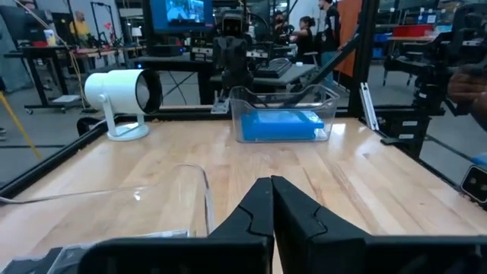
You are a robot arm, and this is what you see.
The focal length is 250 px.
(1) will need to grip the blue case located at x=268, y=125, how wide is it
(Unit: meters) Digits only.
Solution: 0.074
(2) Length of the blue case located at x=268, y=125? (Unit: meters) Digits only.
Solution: 0.204
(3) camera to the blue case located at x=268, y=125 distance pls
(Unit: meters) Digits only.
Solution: 0.601
